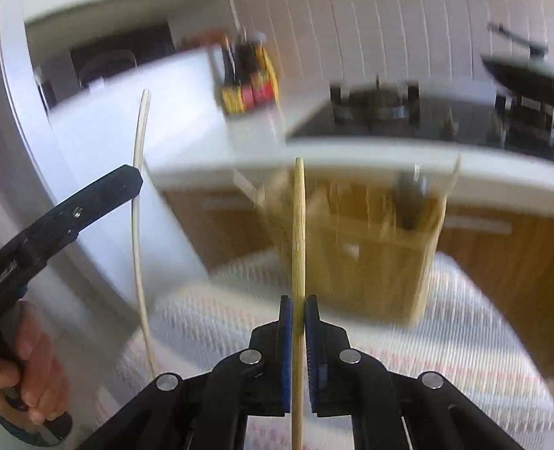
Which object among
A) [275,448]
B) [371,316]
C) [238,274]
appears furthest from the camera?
[238,274]

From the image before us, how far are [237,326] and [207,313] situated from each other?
57 millimetres

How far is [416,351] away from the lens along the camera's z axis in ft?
0.769

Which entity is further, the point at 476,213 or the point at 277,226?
the point at 476,213

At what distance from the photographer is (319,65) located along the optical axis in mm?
793

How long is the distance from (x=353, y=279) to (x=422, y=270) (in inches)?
3.00

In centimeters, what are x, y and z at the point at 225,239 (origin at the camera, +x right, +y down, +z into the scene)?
(-12.9, 3.4, 65.7)

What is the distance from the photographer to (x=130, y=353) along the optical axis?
335 millimetres

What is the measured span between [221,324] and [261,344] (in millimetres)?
285

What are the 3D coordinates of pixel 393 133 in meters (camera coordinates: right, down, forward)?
(0.203, -0.167, 0.421)

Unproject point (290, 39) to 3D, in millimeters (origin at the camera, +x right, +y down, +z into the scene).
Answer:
(33, -649, 764)

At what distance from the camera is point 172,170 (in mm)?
549

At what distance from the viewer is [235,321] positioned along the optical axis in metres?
0.339

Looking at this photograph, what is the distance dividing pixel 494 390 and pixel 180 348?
1.289ft

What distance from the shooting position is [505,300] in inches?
15.23

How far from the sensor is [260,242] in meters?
0.608

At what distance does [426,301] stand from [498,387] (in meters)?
0.143

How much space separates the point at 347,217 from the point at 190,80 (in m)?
0.649

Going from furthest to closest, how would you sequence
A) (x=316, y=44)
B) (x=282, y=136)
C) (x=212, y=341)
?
(x=316, y=44) > (x=282, y=136) > (x=212, y=341)

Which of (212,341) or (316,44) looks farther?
(316,44)

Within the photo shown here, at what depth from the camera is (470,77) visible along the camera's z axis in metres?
0.574

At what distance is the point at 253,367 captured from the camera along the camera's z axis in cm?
7.2

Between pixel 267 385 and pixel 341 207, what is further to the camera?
pixel 341 207
